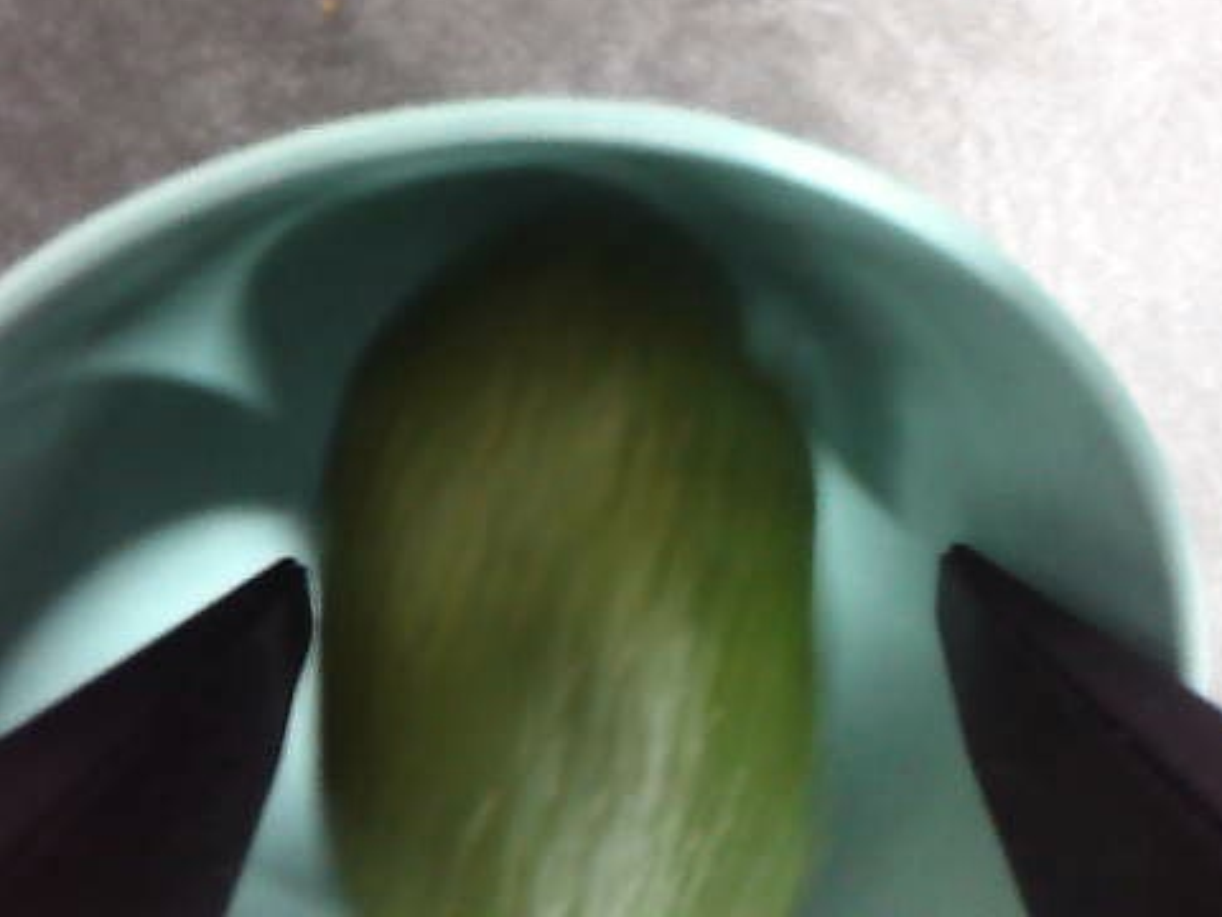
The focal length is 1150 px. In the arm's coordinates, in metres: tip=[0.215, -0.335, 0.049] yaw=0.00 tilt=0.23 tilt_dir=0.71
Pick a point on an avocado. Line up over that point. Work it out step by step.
Avocado: at (571, 587)
Where the gripper would land: (637, 584)
Offset right in the picture: about -0.010 m
Offset up in the picture: about 0.011 m
Picture right, in the arm's axes = (cos(yaw), sin(yaw)) = (cos(0.00), sin(0.00)) = (1.000, 0.000)
Picture up, in the arm's axes = (-sin(yaw), cos(yaw)) = (0.000, 1.000)
Move = offset right * picture right + offset up * picture up = -0.010 * (1.000, 0.000) + 0.011 * (0.000, 1.000) = (-0.010, 0.011) m
Target = tip + move = (0.215, -0.335) + (-0.010, 0.011) = (0.205, -0.324) m
Distance to move = sqrt((-0.010)^2 + 0.011^2) = 0.015 m
Already lined up (within 0.02 m)? 0.015 < 0.02, so yes
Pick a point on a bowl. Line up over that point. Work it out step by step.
Bowl: at (940, 309)
Where the gripper would land: (637, 584)
Offset right in the picture: about 0.034 m
Offset up in the picture: about 0.028 m
Picture right, in the arm's axes = (cos(yaw), sin(yaw)) = (cos(0.00), sin(0.00)) = (1.000, 0.000)
Picture up, in the arm's axes = (-sin(yaw), cos(yaw)) = (0.000, 1.000)
Move = offset right * picture right + offset up * picture up = 0.034 * (1.000, 0.000) + 0.028 * (0.000, 1.000) = (0.034, 0.028) m
Target = tip + move = (0.215, -0.335) + (0.034, 0.028) = (0.249, -0.307) m
Distance to move = sqrt(0.034^2 + 0.028^2) = 0.044 m
Already lined up (within 0.02 m)? 0.044 >= 0.02, so no
